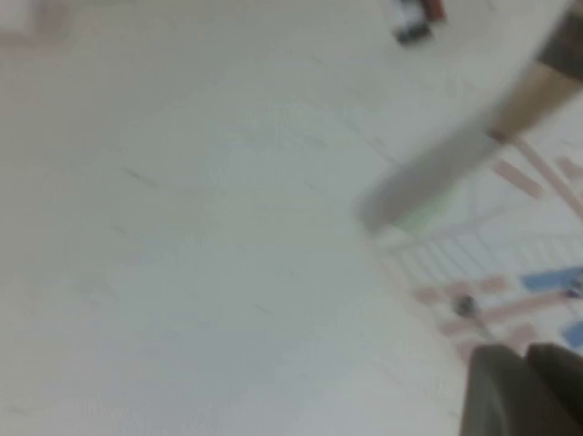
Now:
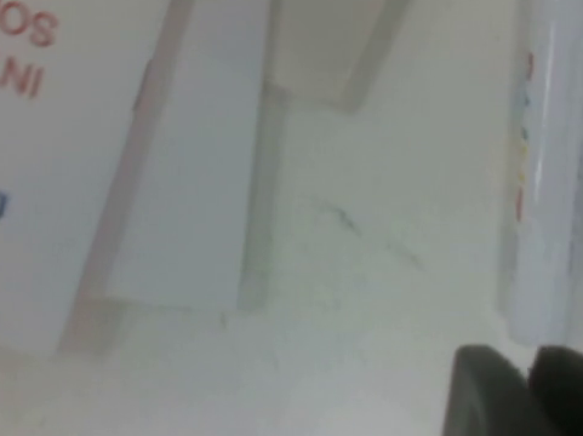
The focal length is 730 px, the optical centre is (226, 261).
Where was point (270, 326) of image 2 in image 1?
[161, 5]
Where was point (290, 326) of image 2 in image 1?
[174, 2]
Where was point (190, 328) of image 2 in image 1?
[111, 19]
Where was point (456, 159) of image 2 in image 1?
out of view
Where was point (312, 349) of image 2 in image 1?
[192, 15]
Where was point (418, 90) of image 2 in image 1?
out of view
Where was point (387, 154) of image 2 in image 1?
out of view
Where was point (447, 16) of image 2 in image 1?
out of view
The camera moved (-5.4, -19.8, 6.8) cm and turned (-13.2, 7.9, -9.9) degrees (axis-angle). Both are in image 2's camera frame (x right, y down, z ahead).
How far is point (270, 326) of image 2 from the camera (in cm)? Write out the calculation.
Match in image 1: (161, 5)
Lens distortion: small
Without the rotation = (161, 5) rotated by (13.2, -7.9, 9.9) degrees = (111, -230)
Shift in y = -230 − 326 = -556 px
Pixels from centre = -230 − 261 = -491 px
Depth = (focal length × move down − pixels from centre × move ahead) ÷ shift = (730 × (-19.8) − (-491) × 6.8) ÷ (-556) = (-14454 − (-3338.8)) ÷ (-556) = -11115.2 ÷ (-556) = 20.0 cm
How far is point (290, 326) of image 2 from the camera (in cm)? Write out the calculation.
Match in image 1: (174, 2)
Lens distortion: small
Without the rotation = (174, 2) rotated by (13.2, -7.9, 9.9) degrees = (127, -230)
Shift in y = -230 − 326 = -556 px
Pixels from centre = -230 − 261 = -491 px
Depth = (focal length × move down − pixels from centre × move ahead) ÷ shift = (730 × (-19.8) − (-491) × 6.8) ÷ (-556) = (-14454 − (-3338.8)) ÷ (-556) = -11115.2 ÷ (-556) = 20.0 cm
